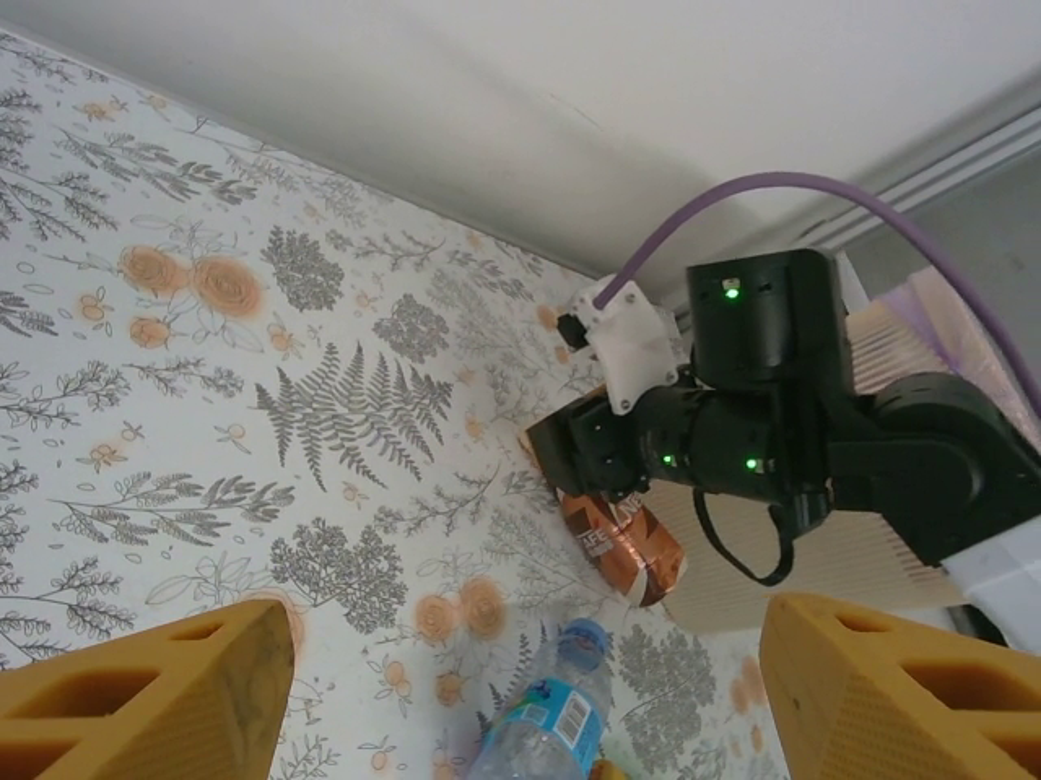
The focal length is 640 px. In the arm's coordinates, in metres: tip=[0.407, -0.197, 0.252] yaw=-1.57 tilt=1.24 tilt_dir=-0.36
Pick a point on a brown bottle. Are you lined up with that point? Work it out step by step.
Brown bottle: at (622, 548)
Going straight down, the gripper lands at: (53, 770)
Error right in the image ≈ 0.307 m
Error up in the image ≈ 0.163 m
Image right, in the arm's axes = (cos(yaw), sin(yaw)) = (cos(-1.57), sin(-1.57)) = (0.001, -1.000)
Image up, in the arm's axes = (-sin(yaw), cos(yaw)) = (1.000, 0.001)
Move = error right × image right + error up × image up = 0.307 × (0.001, -1.000) + 0.163 × (1.000, 0.001) = (0.163, -0.307) m
New position = tip + move = (0.407, -0.197) + (0.163, -0.307) = (0.570, -0.504) m
Distance to move = √(0.163² + (-0.307)²) = 0.348 m
Lined up (within 0.02 m)? 0.348 ≥ 0.02, so no
